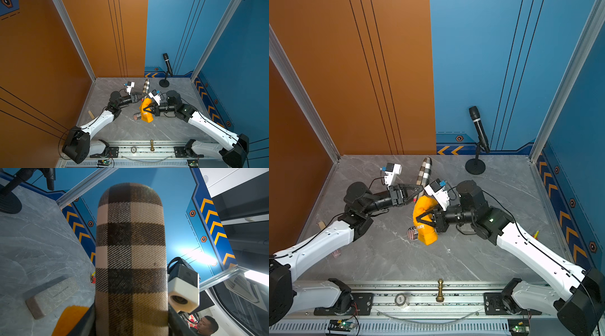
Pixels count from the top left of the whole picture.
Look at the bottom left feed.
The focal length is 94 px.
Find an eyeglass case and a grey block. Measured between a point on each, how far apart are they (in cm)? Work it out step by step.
Eyeglass case: at (131, 255), depth ≈ 6.8 cm
Grey block: at (52, 295), depth ≈ 30.7 cm
Difference in the image plane ≈ 29.1 cm
Depth difference = 30.7 - 6.8 = 23.9 cm
Distance = √(difference in the image plane² + depth difference²) = √(29.1² + 23.9²) = 37.7 cm
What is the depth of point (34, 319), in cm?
26.7
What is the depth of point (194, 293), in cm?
12.0
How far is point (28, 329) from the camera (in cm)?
24.8
